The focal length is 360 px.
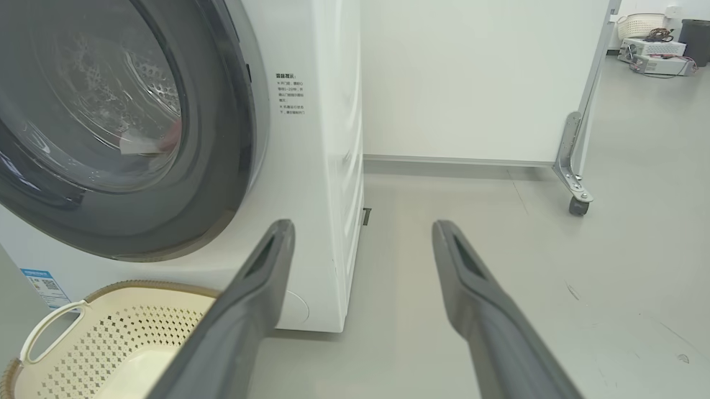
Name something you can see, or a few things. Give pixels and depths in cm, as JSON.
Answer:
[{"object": "dark waste bin", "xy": [701, 40], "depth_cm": 215.1}]

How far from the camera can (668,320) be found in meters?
0.629

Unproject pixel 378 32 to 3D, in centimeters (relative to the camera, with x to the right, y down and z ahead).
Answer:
(5.7, -40.5, 85.6)

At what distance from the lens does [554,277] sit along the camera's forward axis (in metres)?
0.725

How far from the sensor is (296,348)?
583 mm

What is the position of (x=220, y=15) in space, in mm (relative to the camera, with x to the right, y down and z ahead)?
(-117, -160, 301)

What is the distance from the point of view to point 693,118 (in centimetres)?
145.3

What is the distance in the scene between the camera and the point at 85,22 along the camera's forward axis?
39.2 cm

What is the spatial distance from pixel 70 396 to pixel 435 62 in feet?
3.107

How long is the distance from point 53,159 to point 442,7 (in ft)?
2.617

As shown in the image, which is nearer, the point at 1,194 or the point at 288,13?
the point at 288,13

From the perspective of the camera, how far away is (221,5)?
0.308 meters

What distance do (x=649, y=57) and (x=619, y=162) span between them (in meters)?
1.481

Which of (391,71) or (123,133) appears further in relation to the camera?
(391,71)

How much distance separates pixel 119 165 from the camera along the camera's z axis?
47.9 cm

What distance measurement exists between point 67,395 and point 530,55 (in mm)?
1086

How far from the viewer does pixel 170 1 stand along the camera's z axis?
299mm
